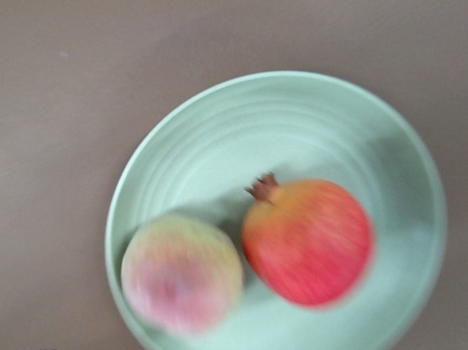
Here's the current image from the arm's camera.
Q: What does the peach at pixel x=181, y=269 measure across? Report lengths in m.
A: 0.072m.
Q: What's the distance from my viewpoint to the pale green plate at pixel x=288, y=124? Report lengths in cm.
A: 25.5cm.
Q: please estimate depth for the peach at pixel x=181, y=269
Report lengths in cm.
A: 21.4cm.
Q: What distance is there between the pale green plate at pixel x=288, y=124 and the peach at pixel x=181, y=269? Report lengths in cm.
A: 12.1cm.
